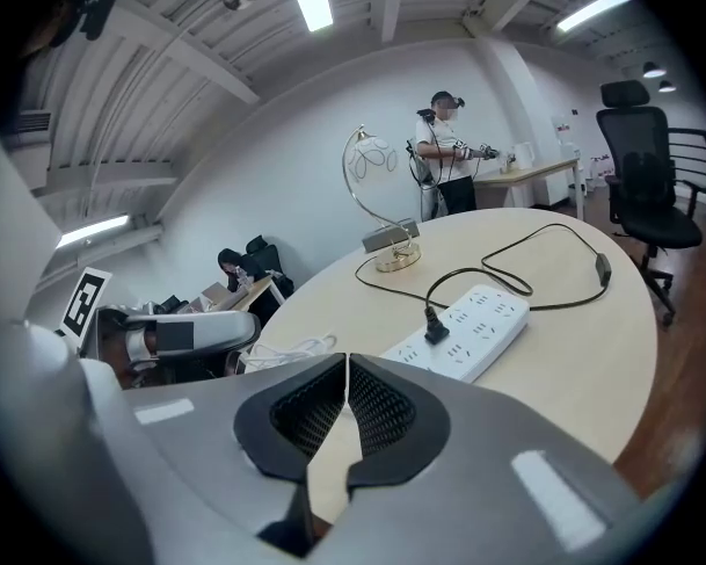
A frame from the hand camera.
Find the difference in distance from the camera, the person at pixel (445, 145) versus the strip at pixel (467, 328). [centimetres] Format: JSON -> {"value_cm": 86}
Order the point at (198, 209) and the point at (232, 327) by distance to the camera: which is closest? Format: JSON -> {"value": "point at (232, 327)"}
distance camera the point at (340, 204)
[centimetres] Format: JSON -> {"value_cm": 185}
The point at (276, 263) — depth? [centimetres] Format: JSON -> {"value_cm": 206}
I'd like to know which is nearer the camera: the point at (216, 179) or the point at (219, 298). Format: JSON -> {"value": "point at (219, 298)"}
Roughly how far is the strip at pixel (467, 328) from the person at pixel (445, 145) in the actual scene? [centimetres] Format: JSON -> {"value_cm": 153}
